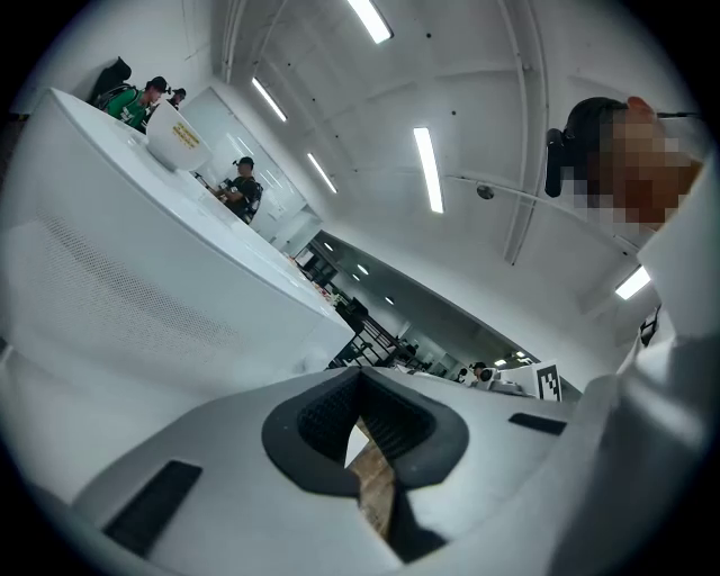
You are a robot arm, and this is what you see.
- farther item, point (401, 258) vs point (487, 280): point (401, 258)
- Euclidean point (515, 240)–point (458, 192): 1.2 m
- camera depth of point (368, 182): 4.2 m
